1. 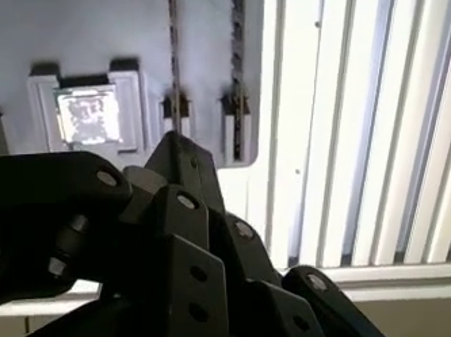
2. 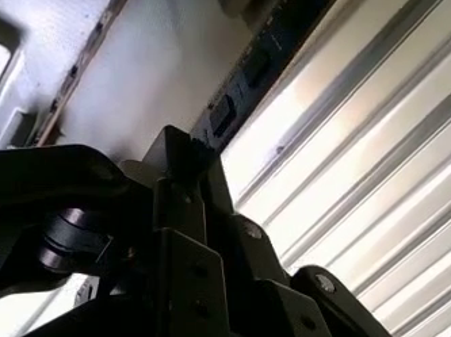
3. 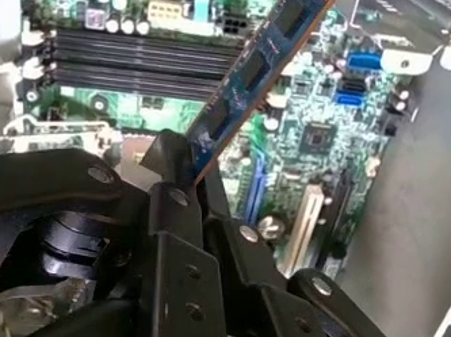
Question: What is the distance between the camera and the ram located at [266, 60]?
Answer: 13.7 centimeters.

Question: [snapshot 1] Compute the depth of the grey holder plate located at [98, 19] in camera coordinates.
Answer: 29.7 centimeters.

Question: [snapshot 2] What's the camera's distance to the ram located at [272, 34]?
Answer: 13.0 centimeters.

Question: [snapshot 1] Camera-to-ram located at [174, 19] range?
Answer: 30.1 centimeters.

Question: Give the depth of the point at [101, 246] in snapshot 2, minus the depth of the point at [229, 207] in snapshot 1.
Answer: -26.6 centimeters.

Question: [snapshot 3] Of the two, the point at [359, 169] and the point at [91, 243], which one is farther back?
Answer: The point at [359, 169].

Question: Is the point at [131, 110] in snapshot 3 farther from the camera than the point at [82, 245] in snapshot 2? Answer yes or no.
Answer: Yes.

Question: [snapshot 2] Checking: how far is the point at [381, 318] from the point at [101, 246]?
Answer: 20.0 centimeters.

